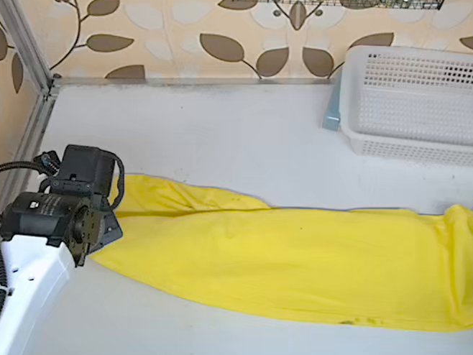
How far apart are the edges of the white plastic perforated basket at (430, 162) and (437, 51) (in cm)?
26.9
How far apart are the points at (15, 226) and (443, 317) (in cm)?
67.5
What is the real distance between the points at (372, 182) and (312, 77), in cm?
32.1
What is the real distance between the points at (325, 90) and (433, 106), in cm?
24.3
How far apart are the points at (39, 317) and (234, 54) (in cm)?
81.2
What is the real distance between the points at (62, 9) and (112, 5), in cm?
10.6
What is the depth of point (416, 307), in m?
0.898
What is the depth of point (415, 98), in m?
1.192
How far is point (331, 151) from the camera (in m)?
1.120
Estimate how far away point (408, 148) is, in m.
1.023
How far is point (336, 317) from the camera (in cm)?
87.4
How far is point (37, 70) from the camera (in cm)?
121.7
